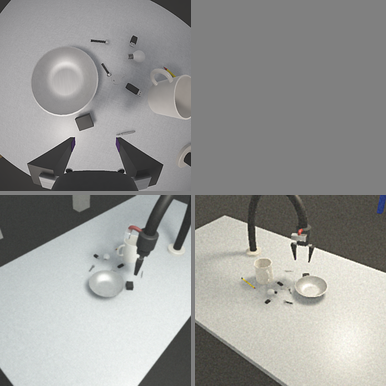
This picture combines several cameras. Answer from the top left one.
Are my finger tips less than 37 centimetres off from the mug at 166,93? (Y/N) Y
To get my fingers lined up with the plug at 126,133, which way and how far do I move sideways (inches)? Roughly 3.0 inches to the right for the plug at 126,133.
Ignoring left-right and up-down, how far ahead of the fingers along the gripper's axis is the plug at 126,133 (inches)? Around 3.5 inches forward.
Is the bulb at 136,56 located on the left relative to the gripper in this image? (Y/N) N
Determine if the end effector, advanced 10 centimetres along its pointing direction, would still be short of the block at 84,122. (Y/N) N
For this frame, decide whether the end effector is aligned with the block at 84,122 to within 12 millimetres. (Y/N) N
